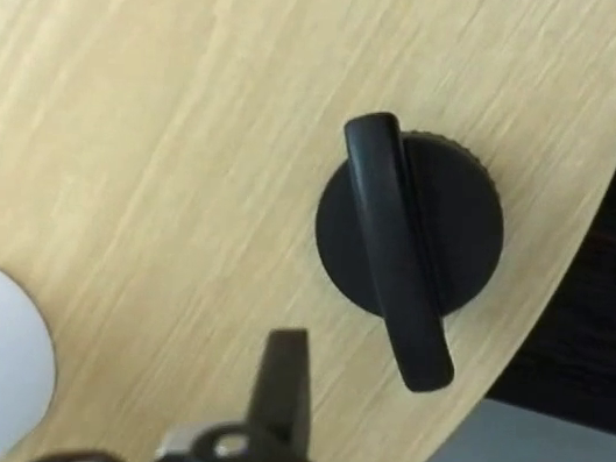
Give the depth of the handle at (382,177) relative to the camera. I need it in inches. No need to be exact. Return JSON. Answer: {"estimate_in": 10}
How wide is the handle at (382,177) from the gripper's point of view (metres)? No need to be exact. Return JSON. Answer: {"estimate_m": 0.02}
